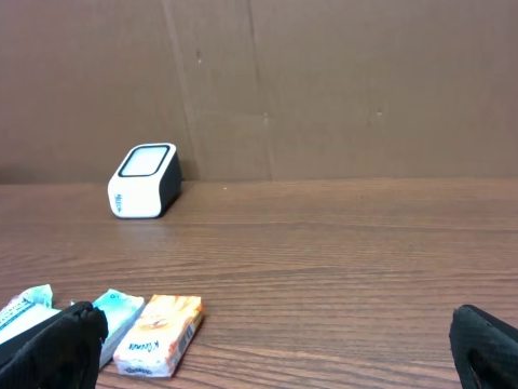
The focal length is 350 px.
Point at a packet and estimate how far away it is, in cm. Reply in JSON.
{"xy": [151, 349], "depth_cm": 28.9}
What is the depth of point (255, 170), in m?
0.660
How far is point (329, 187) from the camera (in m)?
0.602
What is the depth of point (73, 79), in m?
0.660
